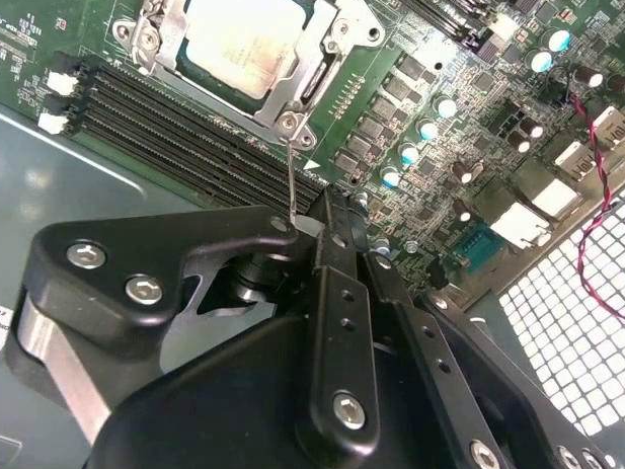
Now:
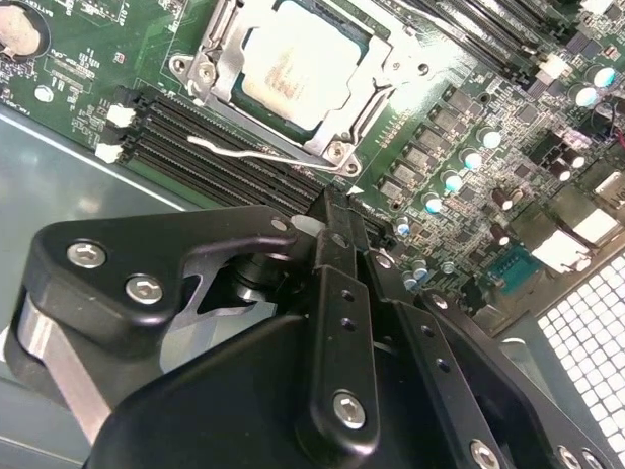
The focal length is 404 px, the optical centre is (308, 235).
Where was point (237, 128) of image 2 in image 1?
[187, 99]
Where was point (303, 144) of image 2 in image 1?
[253, 114]
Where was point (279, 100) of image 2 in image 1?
[225, 68]
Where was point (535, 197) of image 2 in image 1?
[497, 171]
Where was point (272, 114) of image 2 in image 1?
[221, 84]
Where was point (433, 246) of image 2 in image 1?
[395, 224]
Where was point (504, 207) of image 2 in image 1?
[463, 180]
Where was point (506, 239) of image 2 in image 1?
[468, 215]
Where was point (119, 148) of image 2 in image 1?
[64, 119]
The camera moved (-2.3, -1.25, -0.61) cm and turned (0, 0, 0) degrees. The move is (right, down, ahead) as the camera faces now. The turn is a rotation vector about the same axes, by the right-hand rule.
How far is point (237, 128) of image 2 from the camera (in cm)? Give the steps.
In image 1: (187, 99)
Lens distortion: small
With the camera's turn undone = (187, 99) rotated by (0, 0, 0) degrees = (187, 99)
Shift in x = 187 - 237 = -50 px
Pixels from centre = 187 - 308 = -121 px
Depth = (focal length * move right - pixels from centre * move ahead) / shift = (404 * (-2.3) - (-121) * (-0.61)) / (-50) = (-929.2 - 73.81) / (-50) = -1003.01 / (-50) = 20.1 cm
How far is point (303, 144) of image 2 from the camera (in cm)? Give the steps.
In image 1: (253, 114)
Lens distortion: small
With the camera's turn undone = (253, 114) rotated by (0, 0, 0) degrees = (253, 114)
Shift in x = 253 - 303 = -50 px
Pixels from centre = 253 - 308 = -55 px
Depth = (focal length * move right - pixels from centre * move ahead) / shift = (404 * (-2.3) - (-55) * (-0.61)) / (-50) = (-929.2 - 33.55) / (-50) = -962.75 / (-50) = 19.3 cm
